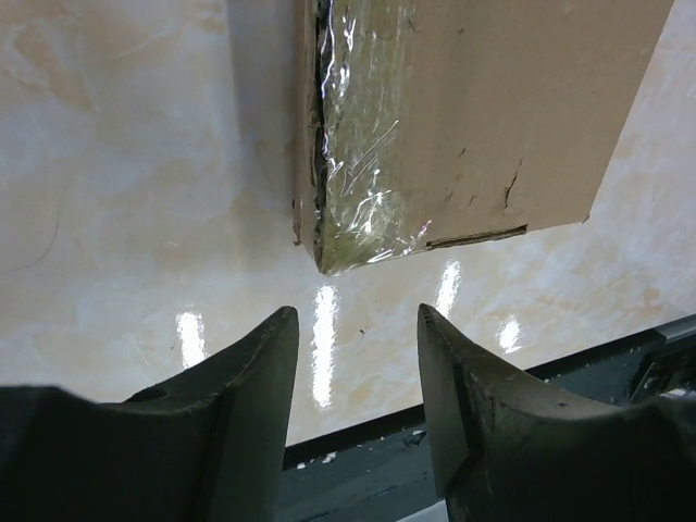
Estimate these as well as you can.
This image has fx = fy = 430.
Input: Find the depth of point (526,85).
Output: 0.139 m.
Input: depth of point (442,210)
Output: 0.151 m.
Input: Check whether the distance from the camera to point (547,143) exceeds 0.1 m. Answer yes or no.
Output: Yes.
